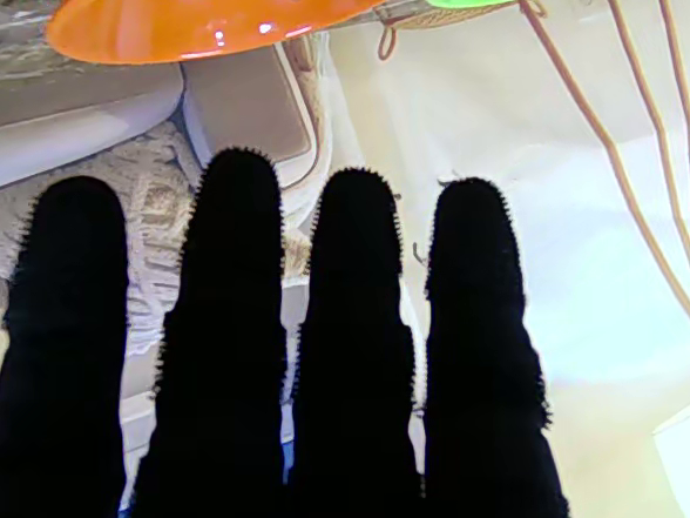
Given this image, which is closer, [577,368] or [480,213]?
[480,213]

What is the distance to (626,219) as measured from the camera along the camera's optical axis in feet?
2.29

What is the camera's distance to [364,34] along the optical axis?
0.61 metres

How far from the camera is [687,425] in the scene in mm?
693

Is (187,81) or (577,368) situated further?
(577,368)

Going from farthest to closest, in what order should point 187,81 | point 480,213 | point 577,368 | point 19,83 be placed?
1. point 577,368
2. point 187,81
3. point 19,83
4. point 480,213

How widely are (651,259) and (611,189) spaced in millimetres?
86

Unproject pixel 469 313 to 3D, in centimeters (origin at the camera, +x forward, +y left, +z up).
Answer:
(11.1, -2.1, -0.9)

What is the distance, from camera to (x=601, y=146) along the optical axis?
70.2 centimetres

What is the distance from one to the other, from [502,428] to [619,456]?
2.067ft

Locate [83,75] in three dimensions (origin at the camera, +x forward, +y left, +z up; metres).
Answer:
(0.499, 0.209, 0.146)

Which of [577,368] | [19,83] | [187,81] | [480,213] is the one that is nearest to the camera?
[480,213]

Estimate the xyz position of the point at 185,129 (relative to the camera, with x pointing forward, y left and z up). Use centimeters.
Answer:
(54.2, 13.7, 11.1)

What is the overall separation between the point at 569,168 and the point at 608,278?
0.12m

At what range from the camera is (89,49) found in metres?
0.25

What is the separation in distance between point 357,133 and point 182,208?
6.97 inches

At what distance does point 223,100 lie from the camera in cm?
54.7

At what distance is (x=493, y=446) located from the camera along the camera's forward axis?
9.9 centimetres

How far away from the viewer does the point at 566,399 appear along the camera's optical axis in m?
0.64

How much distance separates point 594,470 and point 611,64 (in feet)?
1.42

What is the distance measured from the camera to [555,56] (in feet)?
2.29

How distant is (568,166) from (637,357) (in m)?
0.21
